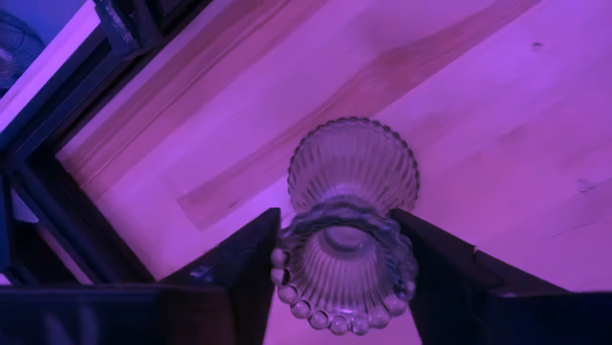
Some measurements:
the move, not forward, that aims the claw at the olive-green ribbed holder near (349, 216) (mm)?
right: 1mm / up: 18mm

